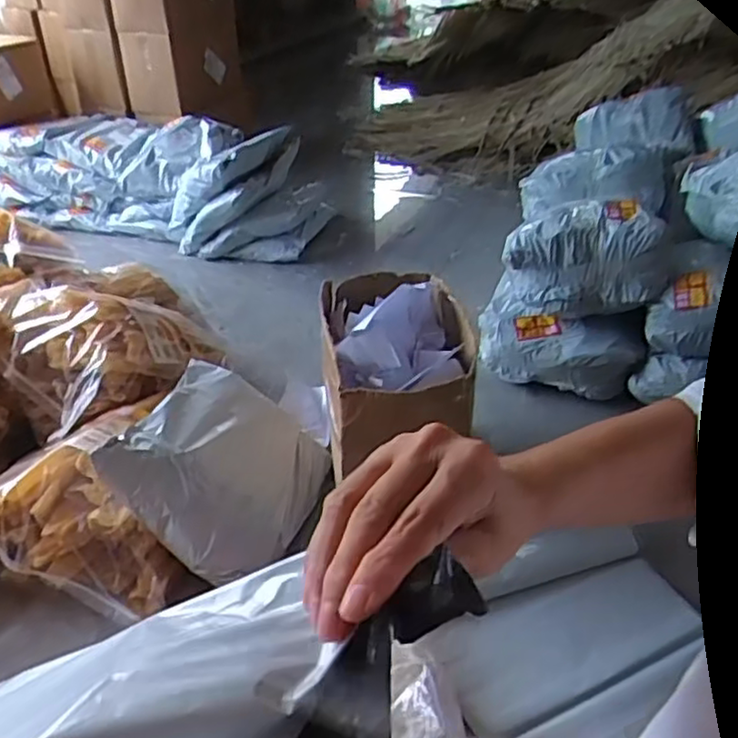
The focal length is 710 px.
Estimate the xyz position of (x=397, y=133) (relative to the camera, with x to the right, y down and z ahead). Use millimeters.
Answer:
(114, -935, 2812)

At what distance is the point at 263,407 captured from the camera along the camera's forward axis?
122.3cm

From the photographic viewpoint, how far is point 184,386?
114.9cm

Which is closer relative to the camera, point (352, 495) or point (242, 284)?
point (352, 495)

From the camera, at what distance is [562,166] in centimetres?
161.9

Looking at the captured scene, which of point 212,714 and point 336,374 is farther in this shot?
point 336,374

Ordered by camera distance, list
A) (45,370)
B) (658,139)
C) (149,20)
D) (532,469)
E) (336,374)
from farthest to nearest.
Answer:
1. (149,20)
2. (658,139)
3. (45,370)
4. (336,374)
5. (532,469)

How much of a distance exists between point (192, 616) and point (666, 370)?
119.5 cm

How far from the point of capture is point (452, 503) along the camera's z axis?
0.905 ft

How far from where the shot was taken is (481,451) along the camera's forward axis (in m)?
0.293

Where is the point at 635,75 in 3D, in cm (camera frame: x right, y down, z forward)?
(86.7, -95.3, 230.5)

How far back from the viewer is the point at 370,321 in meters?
1.103

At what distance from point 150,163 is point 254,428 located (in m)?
1.209

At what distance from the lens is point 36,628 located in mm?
1004

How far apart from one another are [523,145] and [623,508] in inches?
90.48

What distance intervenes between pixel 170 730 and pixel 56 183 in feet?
7.017

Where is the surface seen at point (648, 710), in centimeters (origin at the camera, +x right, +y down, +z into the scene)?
(33.8, 41.3, 85.9)

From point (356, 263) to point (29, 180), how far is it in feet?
3.274

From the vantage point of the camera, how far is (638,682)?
2.942ft

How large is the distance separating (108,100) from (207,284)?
1050 mm

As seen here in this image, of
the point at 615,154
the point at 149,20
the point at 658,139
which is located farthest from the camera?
the point at 149,20

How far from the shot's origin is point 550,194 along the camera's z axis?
5.285 feet
